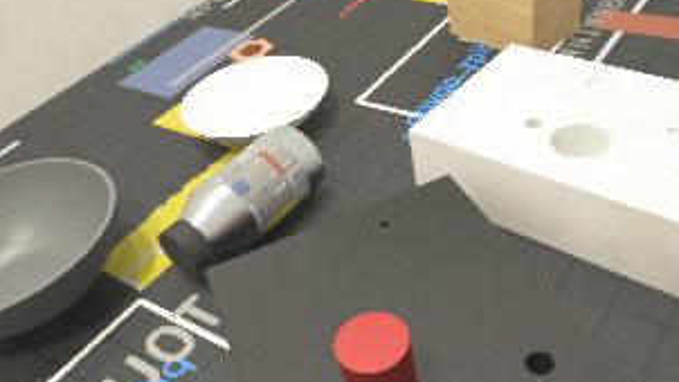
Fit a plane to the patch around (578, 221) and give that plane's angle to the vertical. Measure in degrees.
0
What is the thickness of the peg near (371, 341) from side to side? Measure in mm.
27
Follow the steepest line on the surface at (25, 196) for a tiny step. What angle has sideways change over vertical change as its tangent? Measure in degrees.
30
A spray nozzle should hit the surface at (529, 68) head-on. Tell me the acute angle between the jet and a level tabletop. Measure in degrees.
90
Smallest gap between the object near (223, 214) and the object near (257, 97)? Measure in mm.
19
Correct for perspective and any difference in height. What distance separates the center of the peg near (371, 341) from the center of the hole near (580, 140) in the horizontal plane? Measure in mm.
169
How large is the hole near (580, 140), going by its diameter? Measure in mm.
30
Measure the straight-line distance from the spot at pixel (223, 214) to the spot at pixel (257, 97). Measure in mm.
178
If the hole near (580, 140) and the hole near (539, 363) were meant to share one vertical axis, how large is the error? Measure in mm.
129
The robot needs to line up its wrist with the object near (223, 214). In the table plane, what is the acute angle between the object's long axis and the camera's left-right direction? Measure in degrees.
51
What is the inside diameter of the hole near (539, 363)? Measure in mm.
12
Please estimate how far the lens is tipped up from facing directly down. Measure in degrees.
52
